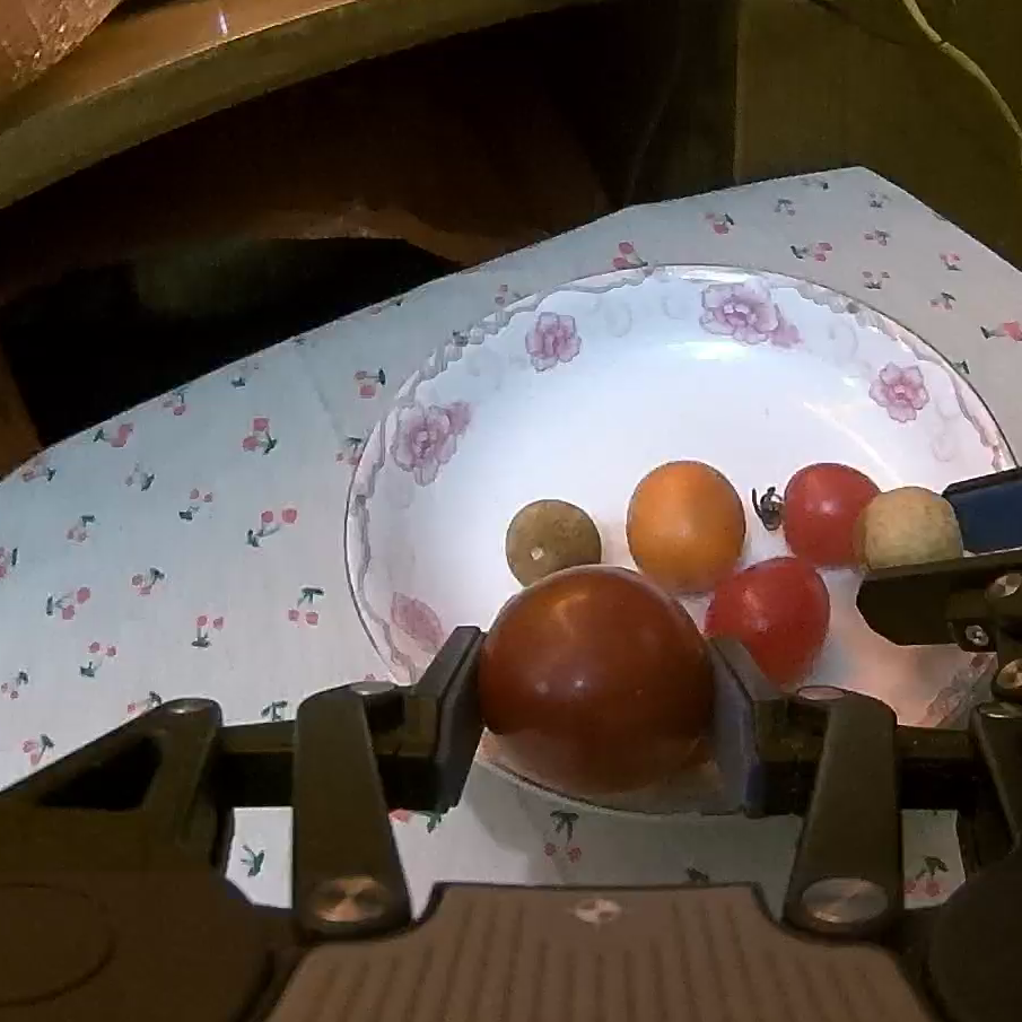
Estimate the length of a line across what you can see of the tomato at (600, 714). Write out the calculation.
True span ≈ 3.8 cm
Opposite edges: (582, 566), (610, 794)
Span in pixels = √((610 - 582)² + (794 - 566)²) = 230 px
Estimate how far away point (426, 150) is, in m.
0.38
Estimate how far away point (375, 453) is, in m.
0.23
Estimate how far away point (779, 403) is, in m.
0.27
